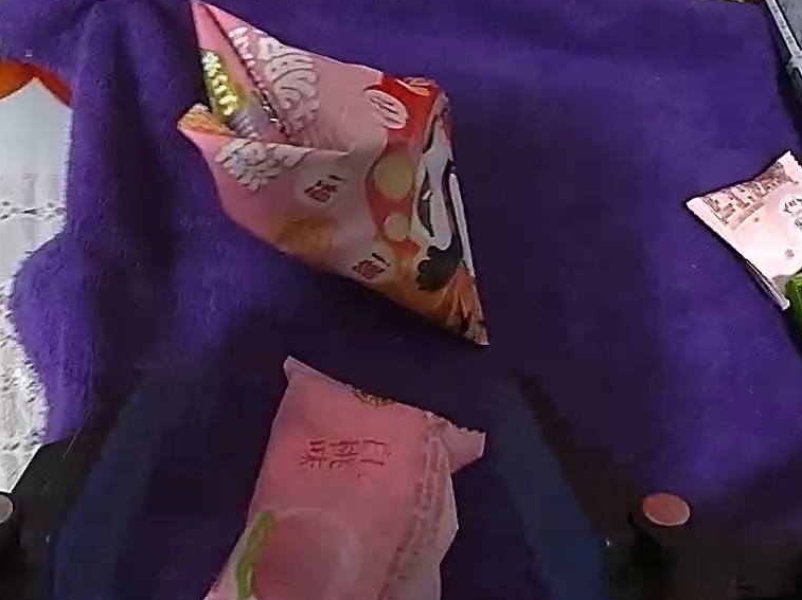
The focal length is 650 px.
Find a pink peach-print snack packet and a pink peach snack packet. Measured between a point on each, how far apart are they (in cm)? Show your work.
Pink peach-print snack packet: pixel (328, 160), depth: about 13.4 cm
Pink peach snack packet: pixel (335, 561), depth: about 12.0 cm
Difference in the image plane: about 8.2 cm
Depth difference = 13.4 - 12.0 = 1.4 cm
Straight-line distance = sqrt(difference in the image plane^2 + depth difference^2) = sqrt(8.2^2 + 1.4^2) = 8.3 cm
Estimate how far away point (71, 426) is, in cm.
12.0
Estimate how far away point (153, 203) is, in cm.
16.6
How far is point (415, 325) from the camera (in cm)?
17.5
